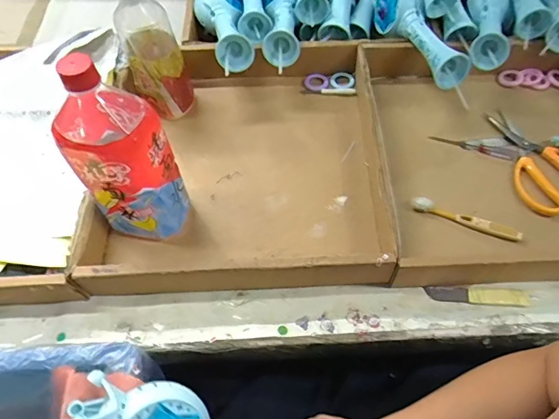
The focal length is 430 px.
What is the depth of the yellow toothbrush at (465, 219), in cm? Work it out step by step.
Opposite edges: (411, 201), (522, 238)
Physical size across the line of sight ≈ 14.7 cm
Size in the image = √((522 − 411)² + (238 − 201)²) = 117 px
Depth = focal length × physical size ÷ size in the image = 430 × 14.7 ÷ 117 = 54.0 cm
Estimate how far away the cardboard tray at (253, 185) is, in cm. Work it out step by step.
Opposite edges: (77, 224), (395, 221)
Physical size across the line of sight ≈ 41.7 cm
Size in the image = √((395 − 77)² + (224 − 221)²) = 318 px
Depth = focal length × physical size ÷ size in the image = 430 × 41.7 ÷ 318 = 56.4 cm
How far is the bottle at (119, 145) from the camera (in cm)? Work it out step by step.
Opposite edges: (59, 61), (178, 233)
Physical size across the line of sight ≈ 21.9 cm
Size in the image = √((178 − 59)² + (233 − 61)²) = 209 px
Depth = focal length × physical size ÷ size in the image = 430 × 21.9 ÷ 209 = 45.1 cm
